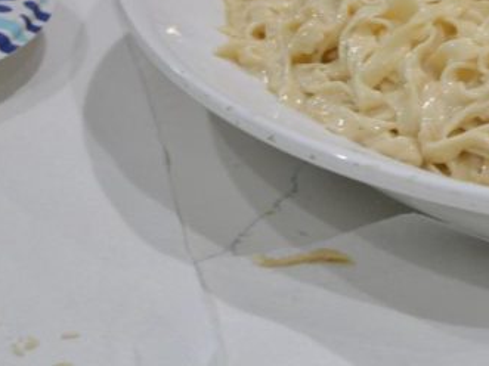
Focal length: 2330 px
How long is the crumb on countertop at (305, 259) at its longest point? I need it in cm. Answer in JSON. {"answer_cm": 4.0}
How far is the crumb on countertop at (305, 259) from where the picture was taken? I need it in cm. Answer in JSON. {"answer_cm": 99.3}
